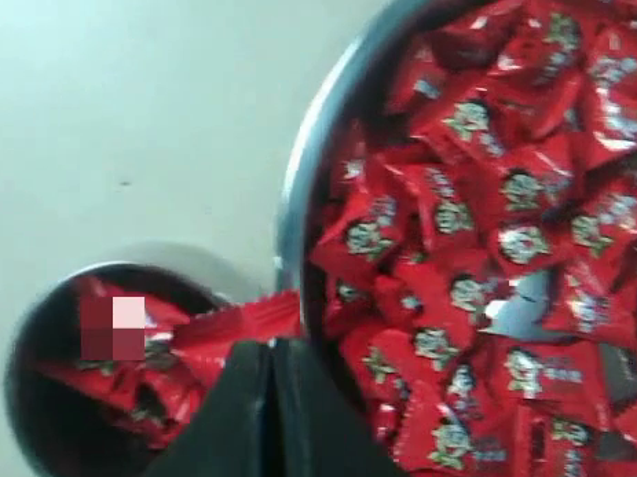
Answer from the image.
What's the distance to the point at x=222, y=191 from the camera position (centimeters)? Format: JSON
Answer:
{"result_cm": 25.6}
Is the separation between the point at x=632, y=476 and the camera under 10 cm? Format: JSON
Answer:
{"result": false}
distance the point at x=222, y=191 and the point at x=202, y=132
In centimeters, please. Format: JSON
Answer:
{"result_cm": 2.4}
